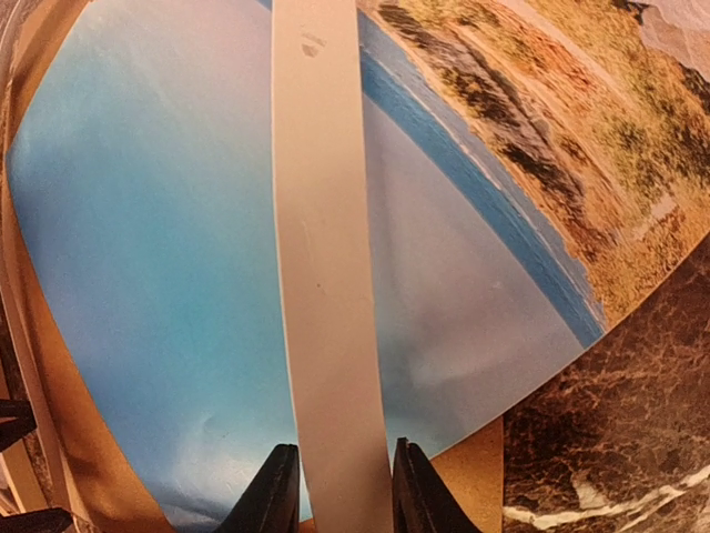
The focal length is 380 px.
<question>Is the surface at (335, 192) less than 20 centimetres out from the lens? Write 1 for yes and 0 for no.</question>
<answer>1</answer>
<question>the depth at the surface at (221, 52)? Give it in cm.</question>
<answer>12.3</answer>
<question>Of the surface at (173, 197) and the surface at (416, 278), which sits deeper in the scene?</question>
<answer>surface at (173, 197)</answer>
